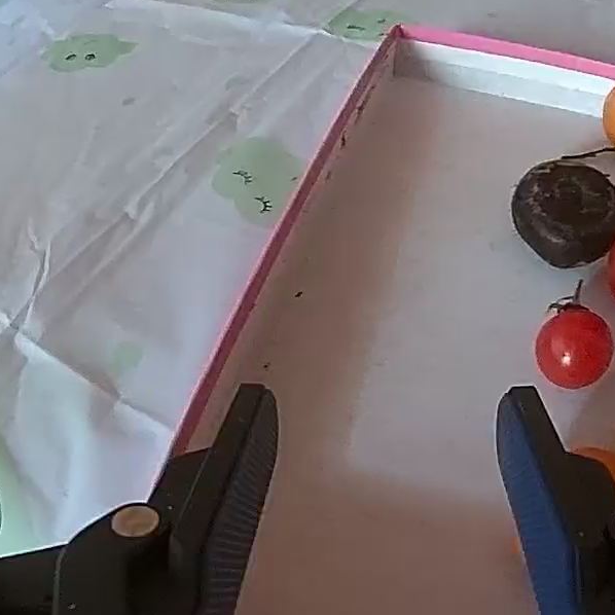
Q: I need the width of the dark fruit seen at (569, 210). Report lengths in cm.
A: 4.3
